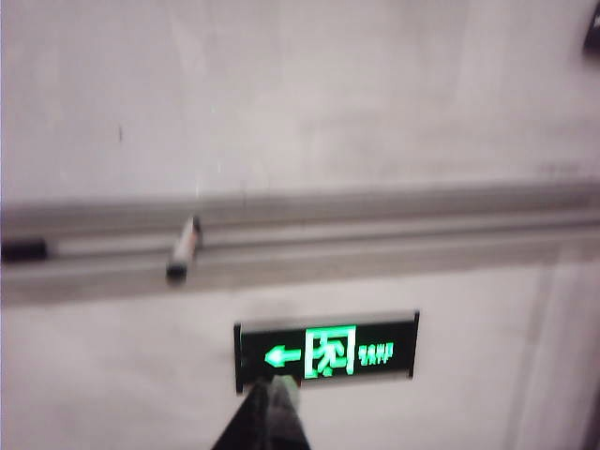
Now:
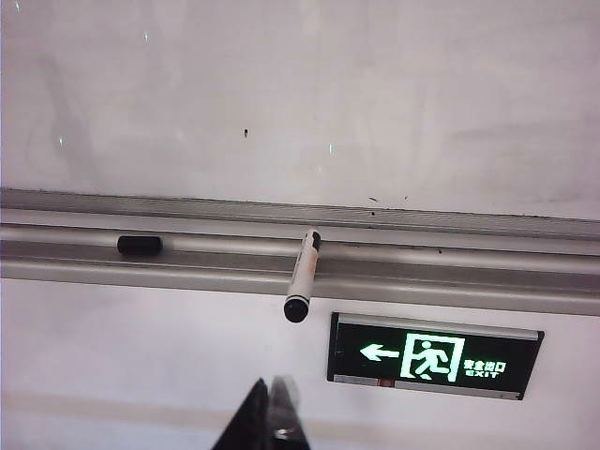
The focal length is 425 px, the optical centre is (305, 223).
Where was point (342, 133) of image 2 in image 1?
[208, 128]
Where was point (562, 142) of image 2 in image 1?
[379, 126]
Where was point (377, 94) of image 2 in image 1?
[232, 93]
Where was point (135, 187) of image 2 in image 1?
[13, 194]
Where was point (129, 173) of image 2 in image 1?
[6, 181]
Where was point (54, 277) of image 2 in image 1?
out of view
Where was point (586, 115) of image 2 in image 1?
[392, 103]
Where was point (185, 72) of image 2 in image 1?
[55, 81]
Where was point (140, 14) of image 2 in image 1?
[9, 32]
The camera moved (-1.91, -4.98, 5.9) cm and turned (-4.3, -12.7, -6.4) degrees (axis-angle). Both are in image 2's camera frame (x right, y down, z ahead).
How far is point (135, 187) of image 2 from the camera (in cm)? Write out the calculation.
Match in image 1: (13, 194)
Lens distortion: small
With the camera's turn undone = (13, 194) rotated by (4.3, 12.7, 6.4) degrees = (139, 143)
Shift in y = 143 - 187 = -44 px
Pixels from centre = 143 - 223 = -80 px
Depth = (focal length · move down - pixels from centre · move ahead) / shift = (425 · (-4.98) - (-80) · 5.9) / (-44) = (-2116.5 - (-472)) / (-44) = -1644.5 / (-44) = 37.4 cm
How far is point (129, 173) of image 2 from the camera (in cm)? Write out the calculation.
Match in image 1: (6, 181)
Lens distortion: small
With the camera's turn undone = (6, 181) rotated by (4.3, 12.7, 6.4) degrees = (134, 130)
Shift in y = 130 - 173 = -43 px
Pixels from centre = 130 - 223 = -93 px
Depth = (focal length · move down - pixels from centre · move ahead) / shift = (425 · (-4.98) - (-93) · 5.9) / (-43) = (-2116.5 - (-548.7)) / (-43) = -1567.8 / (-43) = 36.5 cm
